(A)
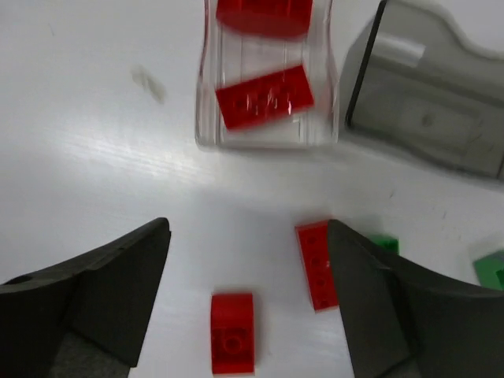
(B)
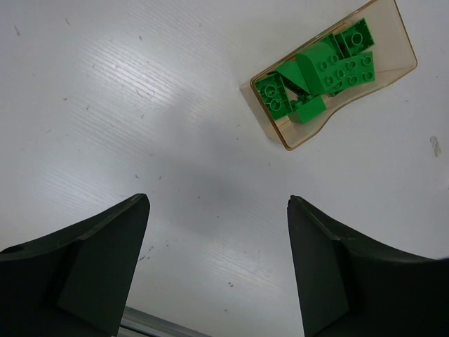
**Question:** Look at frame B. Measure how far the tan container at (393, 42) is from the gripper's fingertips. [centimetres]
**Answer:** 30.4 cm, roughly.

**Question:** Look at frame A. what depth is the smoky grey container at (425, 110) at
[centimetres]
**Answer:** Looks like 24.2 cm.

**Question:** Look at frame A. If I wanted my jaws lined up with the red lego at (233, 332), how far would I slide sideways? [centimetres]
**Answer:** Approximately 1.3 cm left.

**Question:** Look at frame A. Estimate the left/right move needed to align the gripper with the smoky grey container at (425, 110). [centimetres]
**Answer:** Maybe 13.6 cm right.

